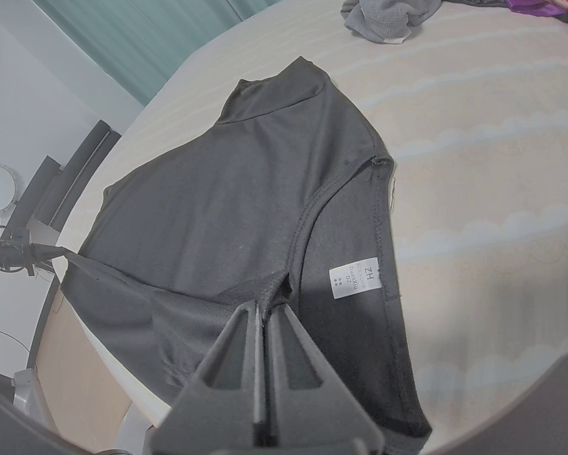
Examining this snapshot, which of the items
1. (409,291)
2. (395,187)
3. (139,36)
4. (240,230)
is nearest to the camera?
(409,291)

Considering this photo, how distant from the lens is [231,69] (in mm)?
447

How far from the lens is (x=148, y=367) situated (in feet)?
0.546

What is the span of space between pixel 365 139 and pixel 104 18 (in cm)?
252.2

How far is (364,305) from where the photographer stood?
12.7 cm

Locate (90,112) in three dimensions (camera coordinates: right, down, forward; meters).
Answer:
(-2.041, -1.144, 1.562)

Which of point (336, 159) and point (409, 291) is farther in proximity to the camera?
point (336, 159)

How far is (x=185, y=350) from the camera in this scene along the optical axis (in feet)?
0.518

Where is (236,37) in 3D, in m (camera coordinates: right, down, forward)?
(-0.173, -0.748, 0.657)

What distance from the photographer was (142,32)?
3.894ft

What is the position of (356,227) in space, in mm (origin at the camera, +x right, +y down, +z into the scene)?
(49, 1, 150)

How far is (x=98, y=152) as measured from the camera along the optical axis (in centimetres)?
167.5

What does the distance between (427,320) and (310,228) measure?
0.097 meters

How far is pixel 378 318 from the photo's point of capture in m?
0.121

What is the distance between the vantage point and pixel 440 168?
0.138 metres

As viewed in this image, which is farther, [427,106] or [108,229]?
[108,229]

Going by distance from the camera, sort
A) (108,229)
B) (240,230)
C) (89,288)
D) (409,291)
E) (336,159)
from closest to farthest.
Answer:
(409,291) < (336,159) < (240,230) < (89,288) < (108,229)

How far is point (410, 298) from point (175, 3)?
2039 millimetres

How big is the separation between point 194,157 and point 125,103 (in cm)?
260.7

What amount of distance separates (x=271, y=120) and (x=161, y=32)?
6.584ft

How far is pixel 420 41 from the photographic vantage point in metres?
0.195

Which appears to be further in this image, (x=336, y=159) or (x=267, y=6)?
(x=267, y=6)

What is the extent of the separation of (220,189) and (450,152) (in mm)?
222
